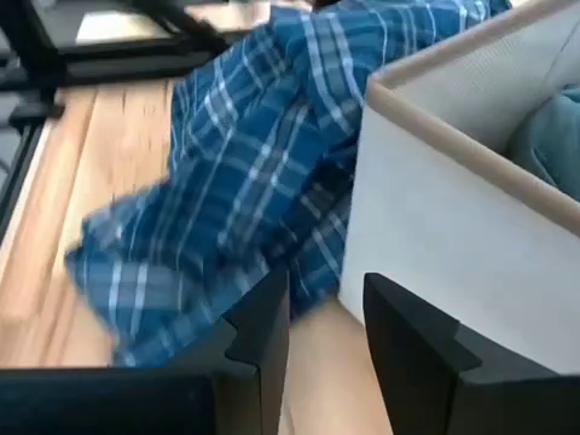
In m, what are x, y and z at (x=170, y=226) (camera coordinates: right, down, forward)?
(-0.090, 0.007, 0.295)

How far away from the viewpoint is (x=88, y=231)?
0.320 m

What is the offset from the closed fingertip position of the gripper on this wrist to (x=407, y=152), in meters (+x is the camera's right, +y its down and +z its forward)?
(0.036, -0.045, 0.048)

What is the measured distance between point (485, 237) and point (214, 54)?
44.0 cm

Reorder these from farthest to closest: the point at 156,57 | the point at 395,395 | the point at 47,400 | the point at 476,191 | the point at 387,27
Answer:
the point at 156,57, the point at 387,27, the point at 476,191, the point at 395,395, the point at 47,400

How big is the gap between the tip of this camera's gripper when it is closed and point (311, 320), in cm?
21.2

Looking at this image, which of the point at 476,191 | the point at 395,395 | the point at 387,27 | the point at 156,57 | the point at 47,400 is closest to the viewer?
the point at 47,400

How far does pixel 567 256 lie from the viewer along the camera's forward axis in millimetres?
132

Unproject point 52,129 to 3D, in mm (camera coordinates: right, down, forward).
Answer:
(-277, -102, 455)

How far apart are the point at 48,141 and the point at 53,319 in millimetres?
227

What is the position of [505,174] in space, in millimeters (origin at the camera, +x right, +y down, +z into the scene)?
(73, -15, 132)

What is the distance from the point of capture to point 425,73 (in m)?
0.161

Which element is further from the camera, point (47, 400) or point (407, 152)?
point (407, 152)

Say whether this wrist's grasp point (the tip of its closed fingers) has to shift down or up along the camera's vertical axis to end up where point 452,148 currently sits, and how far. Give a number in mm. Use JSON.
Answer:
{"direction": "up", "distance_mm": 44}

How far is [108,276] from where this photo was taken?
0.991 ft

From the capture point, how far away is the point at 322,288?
11.88 inches

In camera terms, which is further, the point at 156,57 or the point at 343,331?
the point at 156,57

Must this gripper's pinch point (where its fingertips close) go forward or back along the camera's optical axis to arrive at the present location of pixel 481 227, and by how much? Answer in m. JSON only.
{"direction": "forward", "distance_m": 0.043}

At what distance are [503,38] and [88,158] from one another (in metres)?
0.403

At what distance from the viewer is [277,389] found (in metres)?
0.081

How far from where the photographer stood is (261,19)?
0.581 m

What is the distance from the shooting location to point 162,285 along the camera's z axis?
29.8 centimetres

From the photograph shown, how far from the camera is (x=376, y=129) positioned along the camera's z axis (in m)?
0.162

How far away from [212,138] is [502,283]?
0.208m

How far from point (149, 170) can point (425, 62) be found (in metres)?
0.325

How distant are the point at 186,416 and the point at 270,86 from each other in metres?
0.259

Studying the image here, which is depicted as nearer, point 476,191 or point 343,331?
point 476,191
